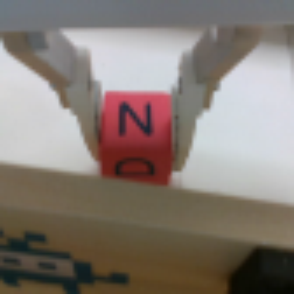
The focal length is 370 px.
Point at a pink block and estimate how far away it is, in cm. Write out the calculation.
Location: (138, 134)
Edges: (103, 138), (169, 138)
Size in the image = 169 − 103 = 66 px
True size ≈ 3.6 cm
Distance from the camera = focal length × true size ÷ size in the image = 370 × 3.6 ÷ 66 = 20.2 cm
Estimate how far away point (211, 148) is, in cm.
22.2
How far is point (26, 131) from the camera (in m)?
0.220
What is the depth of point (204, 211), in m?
0.123
